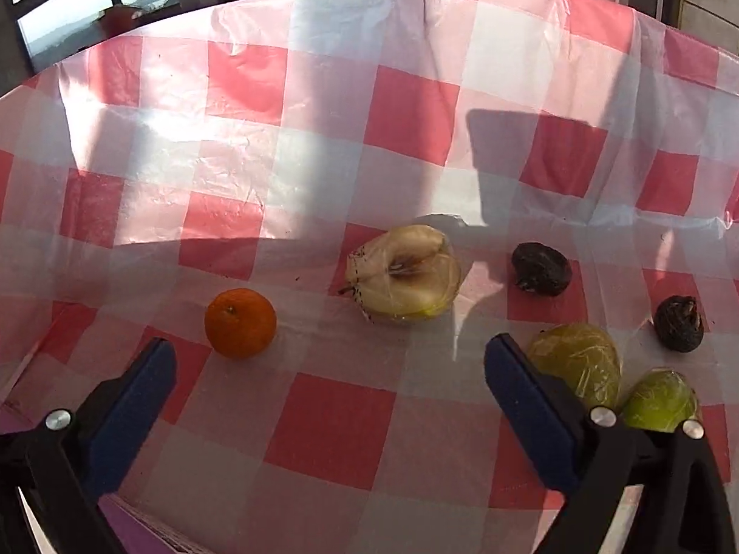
Approaching the wrapped half apple to sweep it over to the small orange at pixel (240, 323): come at it from the left or right, in camera terms? Format: JSON
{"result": "right"}
If the small orange at pixel (240, 323) were slid straight toward the wrapped half apple, would it move right or left across the image? Format: JSON
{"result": "right"}
